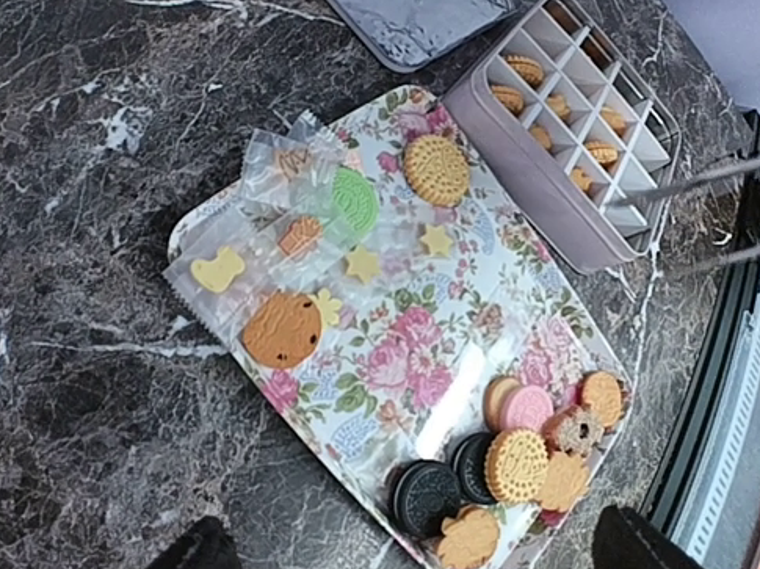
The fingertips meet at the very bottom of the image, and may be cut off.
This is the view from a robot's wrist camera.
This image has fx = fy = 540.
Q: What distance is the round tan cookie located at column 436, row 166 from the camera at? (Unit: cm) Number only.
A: 34.8
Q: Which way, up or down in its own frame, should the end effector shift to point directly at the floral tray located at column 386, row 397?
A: down
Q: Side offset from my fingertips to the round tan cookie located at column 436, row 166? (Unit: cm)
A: 1.5 right
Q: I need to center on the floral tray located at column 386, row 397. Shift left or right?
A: left
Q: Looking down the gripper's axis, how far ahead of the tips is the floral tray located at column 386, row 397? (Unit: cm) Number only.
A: 18.0
